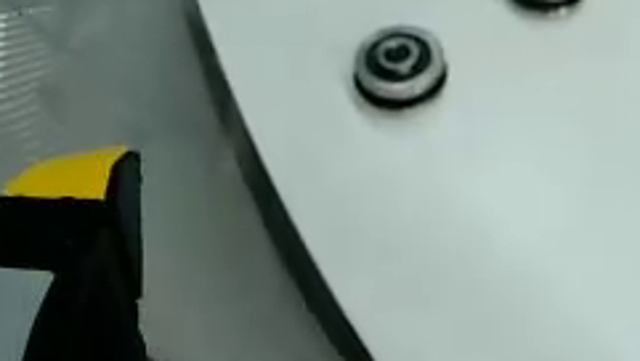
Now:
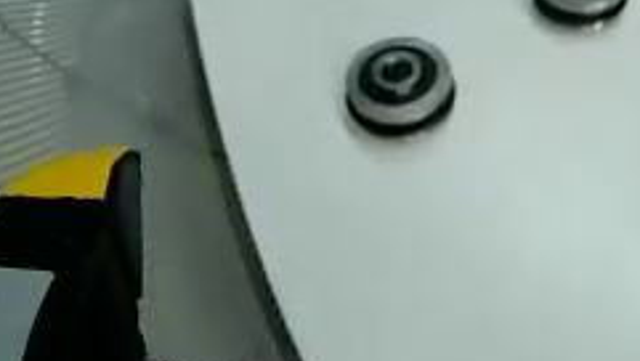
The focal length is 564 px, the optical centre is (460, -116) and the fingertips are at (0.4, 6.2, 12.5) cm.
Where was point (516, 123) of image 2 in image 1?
[503, 103]
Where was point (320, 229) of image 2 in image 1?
[342, 193]
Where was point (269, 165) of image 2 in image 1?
[292, 137]
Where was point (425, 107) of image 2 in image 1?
[422, 84]
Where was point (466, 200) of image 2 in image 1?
[466, 174]
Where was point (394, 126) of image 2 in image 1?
[397, 100]
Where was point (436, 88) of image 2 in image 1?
[431, 69]
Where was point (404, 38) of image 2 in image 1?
[403, 26]
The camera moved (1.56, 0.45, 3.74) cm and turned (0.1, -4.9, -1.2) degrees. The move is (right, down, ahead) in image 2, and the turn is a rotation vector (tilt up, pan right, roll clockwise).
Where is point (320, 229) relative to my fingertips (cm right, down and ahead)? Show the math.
In image 1: (342, 193)
Lens distortion: too large to triangulate
Depth by eye ~ 16.6 cm
Right of the camera ~ -4.9 cm
Down from the camera ~ 12.1 cm
From the fingertips = (right, down, depth) - fingertips = (-4.9, 12.1, 16.6) - (0.4, 6.2, 12.5) = (-5.3, 5.9, 4.1) cm
Between the fingers? no
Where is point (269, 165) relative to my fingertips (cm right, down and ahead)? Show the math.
In image 1: (292, 137)
Lens distortion: large, but it mostly cancels out here
Without the rotation = (292, 137) rotated by (-0.1, 4.9, 1.2) degrees = (338, 130)
Parallax in x = 338 - 269 = 69 px
Pixels from centre = 338 - 460 = -122 px
Depth = (focal length * move right - pixels from centre * move ahead) / parallax = (564 * 1.56 - (-122) * 3.74) / 69 = (879.84 - (-456.28)) / 69 = 1336.12 / 69 = 19.4 cm
Right of the camera ~ -7.5 cm
Down from the camera ~ 11.1 cm
From the fingertips = (right, down, depth) - fingertips = (-7.5, 11.1, 19.4) - (0.4, 6.2, 12.5) = (-7.9, 4.9, 6.9) cm
Between the fingers? no
